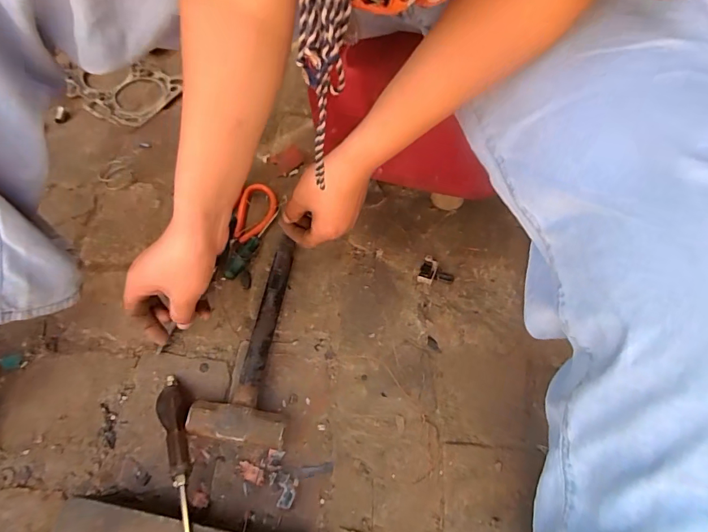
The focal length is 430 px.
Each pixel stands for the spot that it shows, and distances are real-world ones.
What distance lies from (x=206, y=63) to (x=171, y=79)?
46.8 cm

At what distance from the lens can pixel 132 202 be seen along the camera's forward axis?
0.603m

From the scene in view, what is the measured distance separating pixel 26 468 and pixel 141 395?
126 millimetres

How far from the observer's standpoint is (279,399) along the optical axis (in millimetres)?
480

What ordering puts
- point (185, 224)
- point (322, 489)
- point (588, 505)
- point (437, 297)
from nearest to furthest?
point (588, 505) < point (185, 224) < point (322, 489) < point (437, 297)

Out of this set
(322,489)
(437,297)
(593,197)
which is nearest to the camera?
(593,197)

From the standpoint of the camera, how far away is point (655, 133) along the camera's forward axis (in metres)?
0.244

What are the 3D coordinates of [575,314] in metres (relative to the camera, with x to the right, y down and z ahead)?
(0.142, 0.031, 0.272)

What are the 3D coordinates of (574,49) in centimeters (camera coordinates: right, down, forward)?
(15.4, -15.1, 29.7)

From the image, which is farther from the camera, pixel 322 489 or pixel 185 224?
pixel 322 489

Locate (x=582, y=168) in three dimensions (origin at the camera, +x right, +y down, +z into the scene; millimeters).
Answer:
(143, -61, 265)

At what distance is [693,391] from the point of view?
21.6 cm

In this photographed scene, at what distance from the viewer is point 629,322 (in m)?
0.235

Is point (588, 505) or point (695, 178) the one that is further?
point (588, 505)

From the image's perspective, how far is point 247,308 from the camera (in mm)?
536

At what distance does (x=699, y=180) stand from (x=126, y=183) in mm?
650

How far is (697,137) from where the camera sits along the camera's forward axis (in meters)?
0.237

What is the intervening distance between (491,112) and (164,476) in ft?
1.544

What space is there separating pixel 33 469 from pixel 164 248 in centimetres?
29.9

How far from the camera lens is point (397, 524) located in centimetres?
42.9

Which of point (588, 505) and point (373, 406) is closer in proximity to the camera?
point (588, 505)

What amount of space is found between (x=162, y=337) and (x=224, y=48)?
10.66 inches

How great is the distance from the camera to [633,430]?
24.3 centimetres
